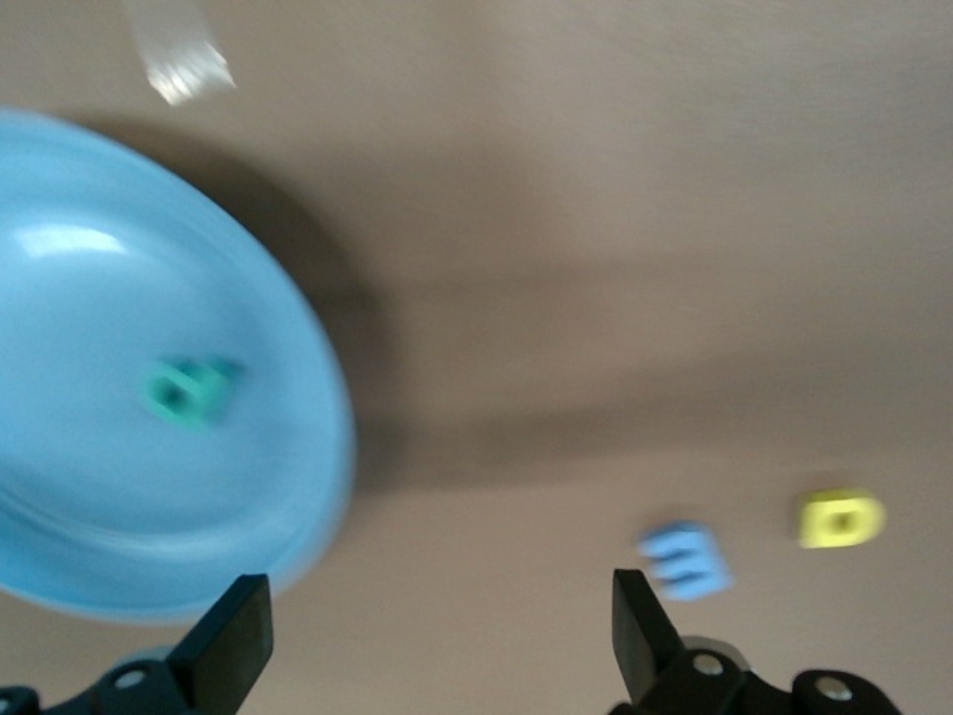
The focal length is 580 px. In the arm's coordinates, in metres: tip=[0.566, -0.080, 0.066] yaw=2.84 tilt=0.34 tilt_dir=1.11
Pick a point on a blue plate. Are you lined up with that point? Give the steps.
Blue plate: pixel (90, 492)
Spot straight below the gripper: (464, 443)
Offset right in the image ≈ -0.161 m
Offset up in the image ≈ -0.022 m
Image right, in the arm's axes = (cos(yaw), sin(yaw)) = (cos(2.84), sin(2.84)) = (-0.955, 0.297)
Image up, in the arm's axes = (-sin(yaw), cos(yaw)) = (-0.297, -0.955)
Move = offset right × image right + offset up × image up = -0.161 × (-0.955, 0.297) + (-0.022) × (-0.297, -0.955) = (0.160, -0.027) m
Target = tip + move = (0.566, -0.080) + (0.160, -0.027) = (0.726, -0.107) m
Length of the move = √(0.160² + (-0.027)²) = 0.162 m
Lined up (within 0.02 m)? 0.162 ≥ 0.02, so no
